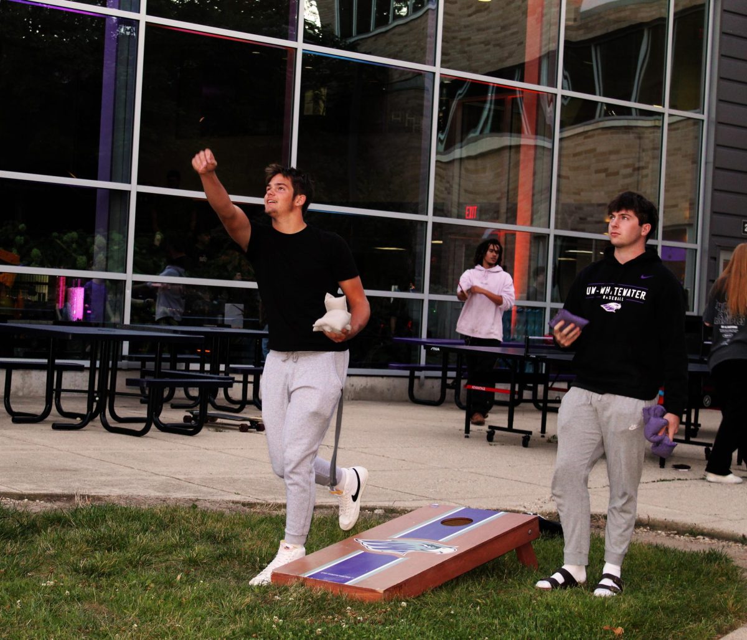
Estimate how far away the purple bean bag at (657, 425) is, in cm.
482.0
